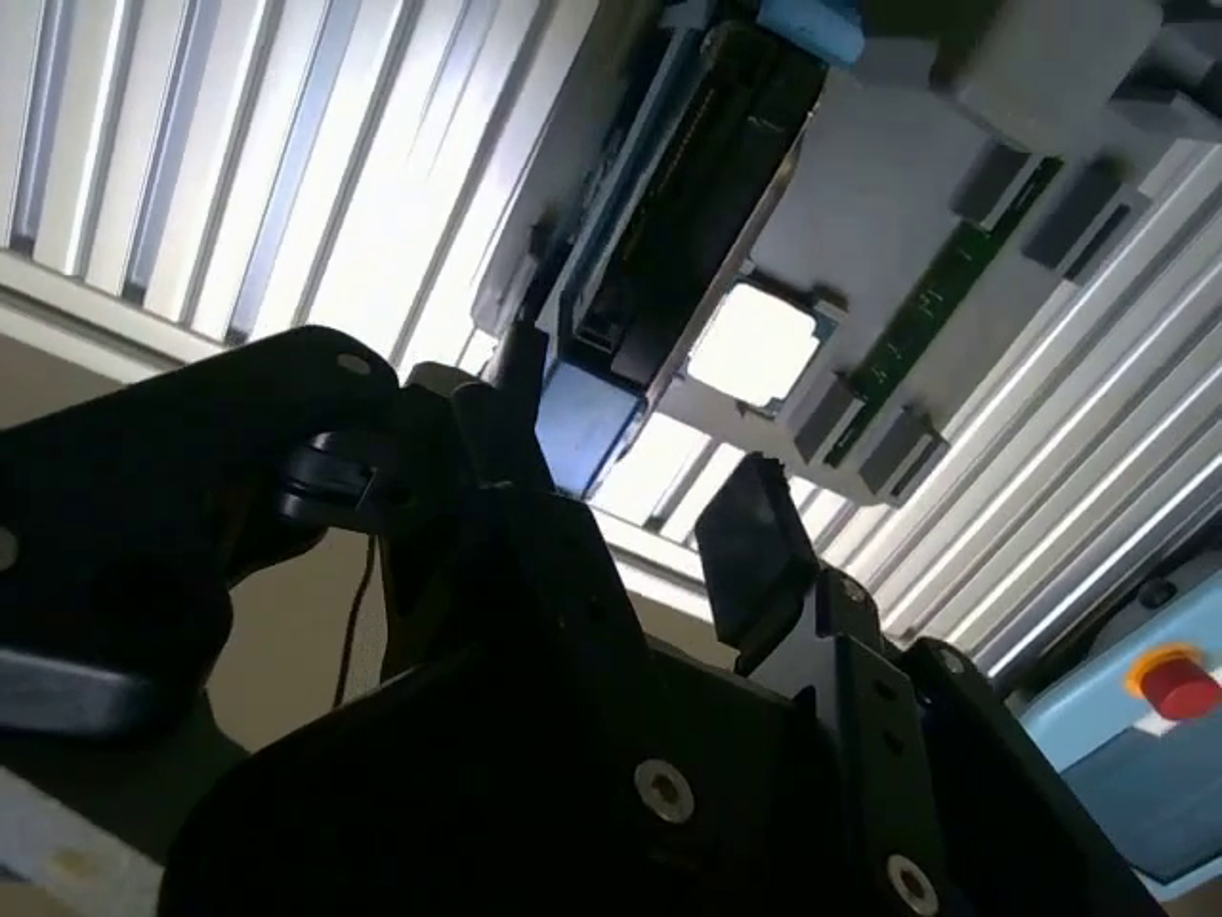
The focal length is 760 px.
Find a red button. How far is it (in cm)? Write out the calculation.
Pixel: (1177, 686)
Edges: (1155, 710), (1205, 670)
Apparent size = √((1205 - 1155)² + (710 - 670)²) = 64 px
True size ≈ 2.8 cm
Depth = focal length × true size / apparent size = 760 × 2.8 / 64 = 33.2 cm
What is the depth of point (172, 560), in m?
0.068
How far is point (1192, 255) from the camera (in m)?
0.295
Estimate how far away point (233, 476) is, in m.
0.080
